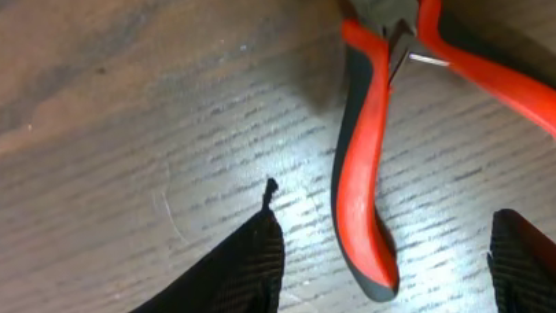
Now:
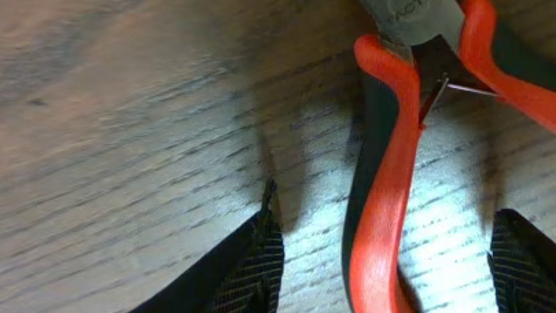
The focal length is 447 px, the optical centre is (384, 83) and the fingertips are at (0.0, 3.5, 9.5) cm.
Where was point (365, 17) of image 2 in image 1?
[349, 5]
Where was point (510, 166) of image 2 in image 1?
[460, 125]
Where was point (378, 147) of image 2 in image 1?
[357, 106]
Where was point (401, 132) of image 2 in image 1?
[374, 92]
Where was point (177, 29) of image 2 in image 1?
[212, 16]
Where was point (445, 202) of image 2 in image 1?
[411, 154]
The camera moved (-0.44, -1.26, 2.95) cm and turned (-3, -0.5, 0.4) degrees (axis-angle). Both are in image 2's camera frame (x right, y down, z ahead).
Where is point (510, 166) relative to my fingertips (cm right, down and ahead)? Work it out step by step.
Match in image 1: (460, 125)
Lens distortion: small
Corrected for the turn = (460, 125) rotated by (3, 0.5, -0.4) degrees = (464, 101)
Parallax in y = 101 − 166 = -65 px
Pixels from centre = 101 − 83 = 18 px
Depth = (focal length × move down − pixels from centre × move ahead) ÷ parallax = (447 × (-1.26) − 18 × 2.95) ÷ (-65) = (-563.22 − 53.1) ÷ (-65) = -616.32 ÷ (-65) = 9.5 cm
Right of the camera = (x − centre x) × depth ÷ focal length = (510 − 384) × 9.5 ÷ 447 = 2.7 cm
Down from the camera = (y − centre y) × depth ÷ focal length = (166 − 83) × 9.5 ÷ 447 = 1.8 cm
Offset = (right, down, depth) − fingertips = (2.7, 1.8, 9.5) − (0.0, 3.5, 9.5) = (2.7, -1.7, 0.0) cm
Between the fingers? maybe
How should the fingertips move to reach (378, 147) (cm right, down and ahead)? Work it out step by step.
Match in image 1: (357, 106)
Lens distortion: small
Corrected for the turn = (357, 106) rotated by (3, 0.5, -0.4) degrees = (361, 83)
Parallax in y = 83 − 147 = -64 px
Pixels from centre = 83 − 83 = 0 px
Depth = (focal length × move down − pixels from centre × move ahead) ÷ parallax = (447 × (-1.26) − 0 × 2.95) ÷ (-64) = (-563.22 − 0) ÷ (-64) = -563.22 ÷ (-64) = 8.8 cm
Right of the camera = (x − centre x) × depth ÷ focal length = (378 − 384) × 8.8 ÷ 447 = -0.1 cm
Down from the camera = (y − centre y) × depth ÷ focal length = (147 − 83) × 8.8 ÷ 447 = 1.3 cm
Offset = (right, down, depth) − fingertips = (-0.1, 1.3, 8.8) − (0.0, 3.5, 9.5) = (-0.1, -2.2, -0.7) cm
Between the fingers? no
